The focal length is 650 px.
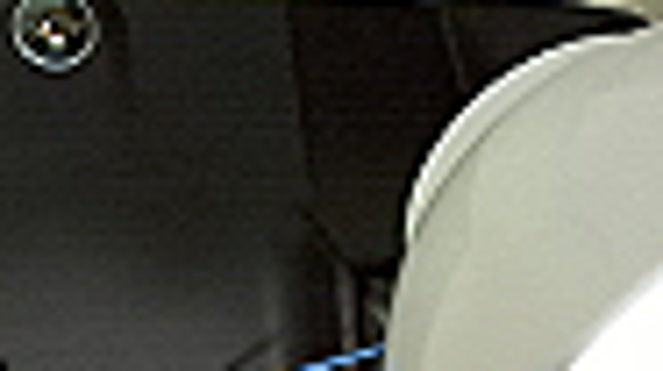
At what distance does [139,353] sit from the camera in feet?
1.31

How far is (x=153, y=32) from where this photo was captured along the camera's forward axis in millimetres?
447

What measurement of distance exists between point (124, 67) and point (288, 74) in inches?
4.66

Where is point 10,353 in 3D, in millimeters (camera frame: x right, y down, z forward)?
(-191, 100, 380)

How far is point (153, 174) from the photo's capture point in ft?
1.40

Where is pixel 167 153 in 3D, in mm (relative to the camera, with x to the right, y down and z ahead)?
(-112, -22, 434)

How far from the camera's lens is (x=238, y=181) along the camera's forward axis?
44.5 centimetres

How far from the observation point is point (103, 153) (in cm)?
42.0

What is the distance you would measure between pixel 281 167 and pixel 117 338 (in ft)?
0.51

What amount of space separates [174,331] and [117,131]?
0.449 feet

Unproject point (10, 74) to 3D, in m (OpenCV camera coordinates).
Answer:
(-0.209, -0.072, 0.406)

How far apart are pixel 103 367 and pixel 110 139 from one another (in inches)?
5.72

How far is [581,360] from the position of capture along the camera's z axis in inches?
6.35

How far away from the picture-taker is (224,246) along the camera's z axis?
16.98 inches

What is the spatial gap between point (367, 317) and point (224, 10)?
0.24 metres

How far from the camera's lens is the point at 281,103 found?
46.9cm

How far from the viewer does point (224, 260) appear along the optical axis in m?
0.43

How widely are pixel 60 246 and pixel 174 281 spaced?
75 millimetres
